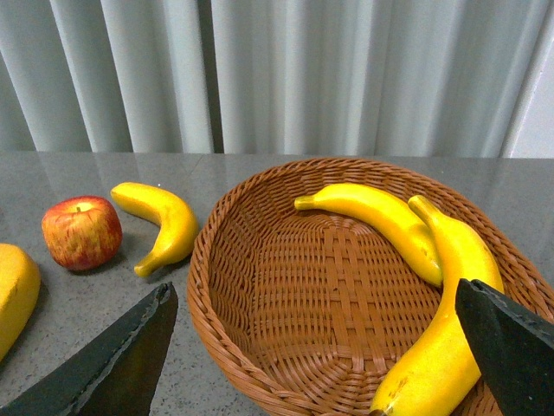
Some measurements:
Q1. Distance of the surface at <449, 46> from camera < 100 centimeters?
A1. yes

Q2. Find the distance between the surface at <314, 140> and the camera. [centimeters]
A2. 65.4 centimeters

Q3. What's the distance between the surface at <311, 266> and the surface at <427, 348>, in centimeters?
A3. 14.3 centimeters

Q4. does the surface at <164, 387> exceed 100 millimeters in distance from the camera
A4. yes

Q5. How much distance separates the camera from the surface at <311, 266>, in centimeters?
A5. 33.2 centimeters

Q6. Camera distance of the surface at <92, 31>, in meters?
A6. 0.568 meters

